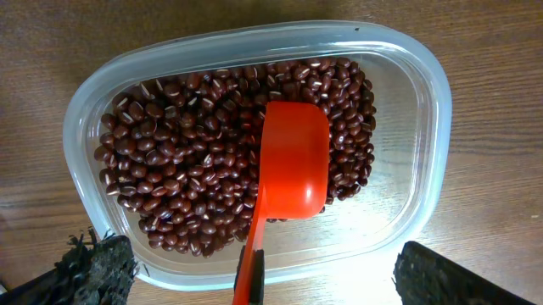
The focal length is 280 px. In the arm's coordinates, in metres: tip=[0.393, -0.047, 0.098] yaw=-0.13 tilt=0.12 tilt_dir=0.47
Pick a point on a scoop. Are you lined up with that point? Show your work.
Scoop: pixel (293, 182)
Where the gripper would land: (262, 204)
Error right in the image ≈ 0.014 m
Error up in the image ≈ 0.012 m
Image right, in the arm's axes = (cos(yaw), sin(yaw)) = (cos(-0.13), sin(-0.13)) = (0.992, -0.130)
Image up, in the arm's axes = (-sin(yaw), cos(yaw)) = (0.130, 0.992)
Move = error right × image right + error up × image up = 0.014 × (0.992, -0.130) + 0.012 × (0.130, 0.992) = (0.015, 0.010) m
Target = tip + move = (0.393, -0.047) + (0.015, 0.010) = (0.408, -0.037) m
Distance to move = √(0.015² + 0.010²) = 0.018 m
Lined up (within 0.02 m)? 0.018 < 0.02, so yes
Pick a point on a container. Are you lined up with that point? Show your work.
Container: pixel (357, 234)
Where the gripper would land: (262, 204)
Error right in the image ≈ 0.085 m
Error up in the image ≈ -0.080 m
Image right, in the arm's axes = (cos(yaw), sin(yaw)) = (cos(-0.13), sin(-0.13)) = (0.992, -0.130)
Image up, in the arm's axes = (-sin(yaw), cos(yaw)) = (0.130, 0.992)
Move = error right × image right + error up × image up = 0.085 × (0.992, -0.130) + (-0.080) × (0.130, 0.992) = (0.074, -0.090) m
Target = tip + move = (0.393, -0.047) + (0.074, -0.090) = (0.467, -0.137) m
Distance to move = √(0.074² + (-0.090)²) = 0.117 m
Lined up (within 0.02 m)? 0.117 ≥ 0.02, so no
